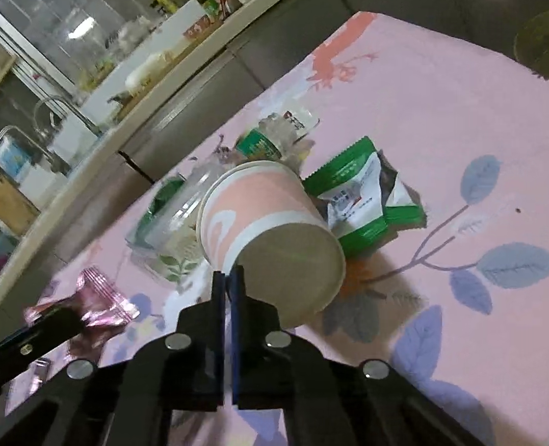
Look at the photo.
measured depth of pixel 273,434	16.5 centimeters.
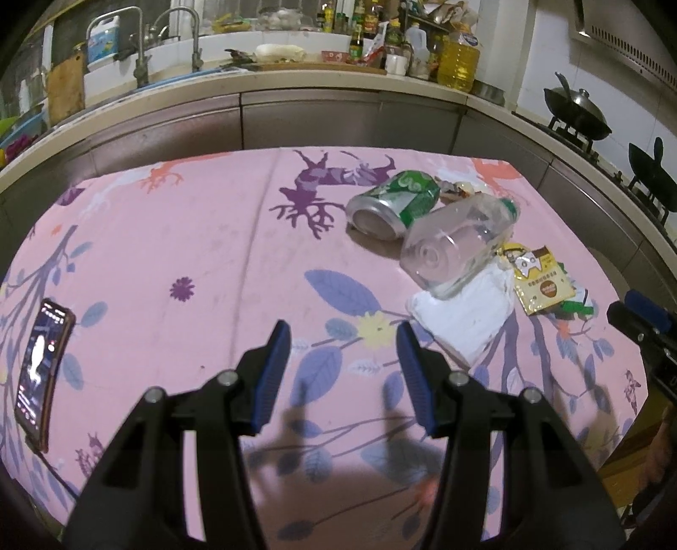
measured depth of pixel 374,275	23.7 centimeters.
